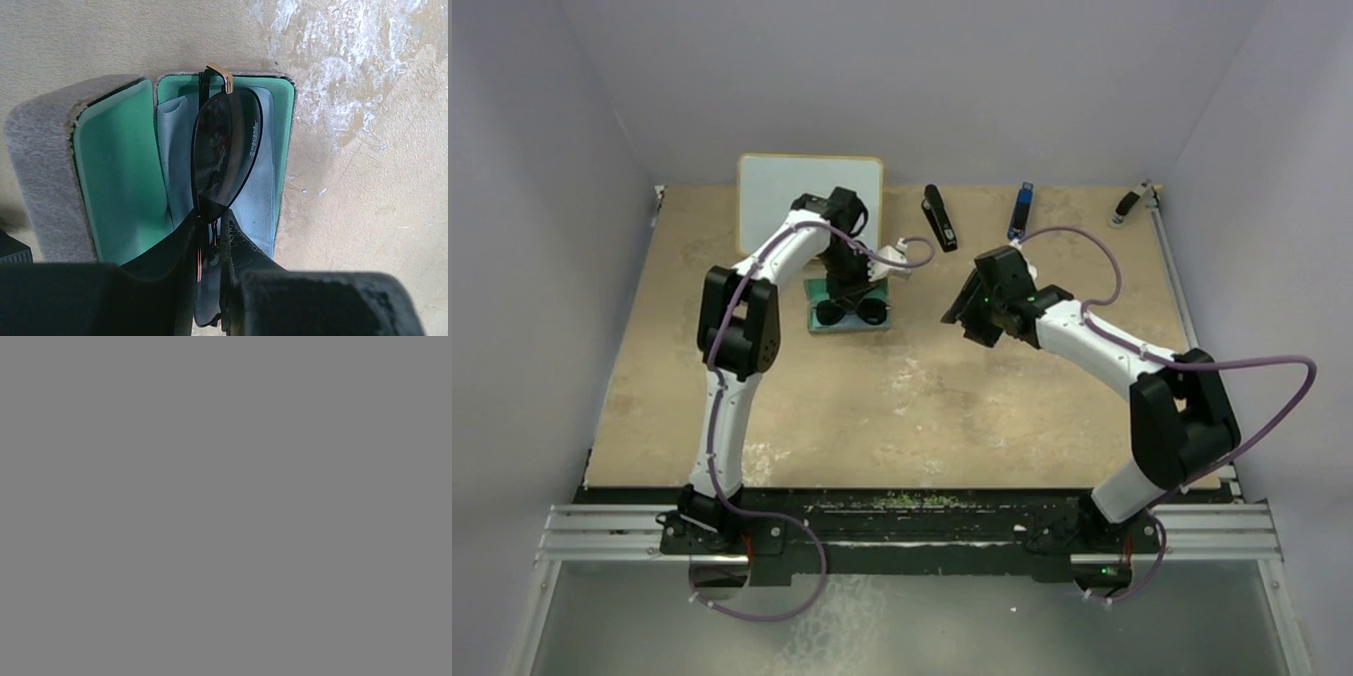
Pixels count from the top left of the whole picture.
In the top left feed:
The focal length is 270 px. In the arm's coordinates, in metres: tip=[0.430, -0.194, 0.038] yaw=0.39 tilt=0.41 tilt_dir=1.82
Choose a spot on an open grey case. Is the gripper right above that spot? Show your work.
Open grey case: at (42, 161)
Spot straight below the gripper: (212, 216)
Error right in the image ≈ -0.038 m
Error up in the image ≈ 0.061 m
Image right, in the arm's axes = (cos(yaw), sin(yaw)) = (cos(0.39), sin(0.39)) = (0.925, 0.380)
Image up, in the arm's axes = (-sin(yaw), cos(yaw)) = (-0.380, 0.925)
Move = error right × image right + error up × image up = -0.038 × (0.925, 0.380) + 0.061 × (-0.380, 0.925) = (-0.058, 0.042) m
Target = tip + move = (0.430, -0.194) + (-0.058, 0.042) = (0.372, -0.152) m
Length of the move = √((-0.058)² + 0.042²) = 0.072 m
Lined up (within 0.02 m)? 0.072 ≥ 0.02, so no
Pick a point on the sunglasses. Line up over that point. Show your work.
Sunglasses: at (225, 150)
Spot straight below the gripper: (212, 216)
Error right in the image ≈ 0.007 m
Error up in the image ≈ 0.041 m
Image right, in the arm's axes = (cos(yaw), sin(yaw)) = (cos(0.39), sin(0.39)) = (0.925, 0.380)
Image up, in the arm's axes = (-sin(yaw), cos(yaw)) = (-0.380, 0.925)
Move = error right × image right + error up × image up = 0.007 × (0.925, 0.380) + 0.041 × (-0.380, 0.925) = (-0.009, 0.041) m
Target = tip + move = (0.430, -0.194) + (-0.009, 0.041) = (0.421, -0.153) m
Length of the move = √((-0.009)² + 0.041²) = 0.042 m
Lined up before the move (within 0.02 m)? 0.042 ≥ 0.02, so no
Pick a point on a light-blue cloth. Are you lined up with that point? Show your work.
Light-blue cloth: at (255, 203)
Spot straight below the gripper: (212, 216)
Error right in the image ≈ 0.026 m
Error up in the image ≈ 0.000 m
Image right, in the arm's axes = (cos(yaw), sin(yaw)) = (cos(0.39), sin(0.39)) = (0.925, 0.380)
Image up, in the arm's axes = (-sin(yaw), cos(yaw)) = (-0.380, 0.925)
Move = error right × image right + error up × image up = 0.026 × (0.925, 0.380) + 0.000 × (-0.380, 0.925) = (0.024, 0.010) m
Target = tip + move = (0.430, -0.194) + (0.024, 0.010) = (0.454, -0.184) m
Length of the move = √(0.024² + 0.010²) = 0.026 m
Lined up (within 0.02 m)? 0.026 ≥ 0.02, so no
